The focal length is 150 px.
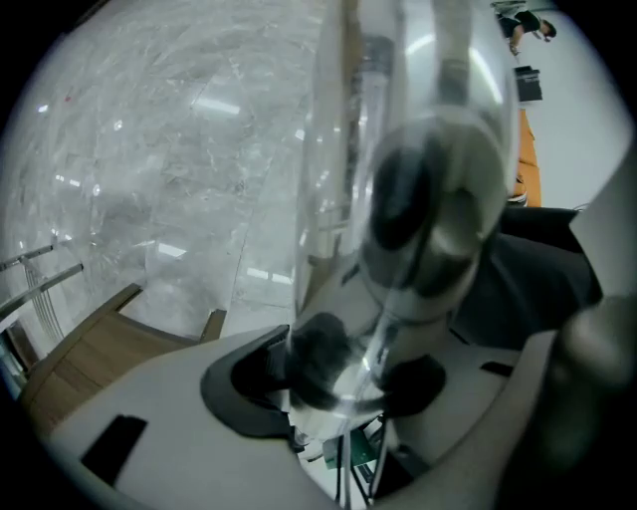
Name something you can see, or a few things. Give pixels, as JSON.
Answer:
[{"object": "wand", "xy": [398, 199]}]

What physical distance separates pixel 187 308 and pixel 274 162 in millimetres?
703

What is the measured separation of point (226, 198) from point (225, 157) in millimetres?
151

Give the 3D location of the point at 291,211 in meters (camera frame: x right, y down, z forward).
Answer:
(-0.118, -0.168, 0.570)

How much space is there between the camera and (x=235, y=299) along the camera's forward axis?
0.58m

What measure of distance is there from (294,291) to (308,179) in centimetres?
47.5

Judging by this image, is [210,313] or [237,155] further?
[210,313]

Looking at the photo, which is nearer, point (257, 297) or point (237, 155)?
point (237, 155)

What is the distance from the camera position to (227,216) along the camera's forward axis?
49.1cm

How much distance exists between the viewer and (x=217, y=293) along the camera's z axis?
54.3 centimetres

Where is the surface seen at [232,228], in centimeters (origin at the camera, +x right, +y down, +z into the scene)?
(-33.0, -9.7, 50.8)

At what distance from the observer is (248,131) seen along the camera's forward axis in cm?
43.0

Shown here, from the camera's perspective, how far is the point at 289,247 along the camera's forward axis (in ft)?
1.98

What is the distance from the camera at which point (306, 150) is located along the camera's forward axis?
0.52 metres

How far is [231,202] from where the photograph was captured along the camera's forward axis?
1.585 feet

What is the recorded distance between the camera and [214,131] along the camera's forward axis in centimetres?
38.5

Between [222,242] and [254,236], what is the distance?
4.89 inches
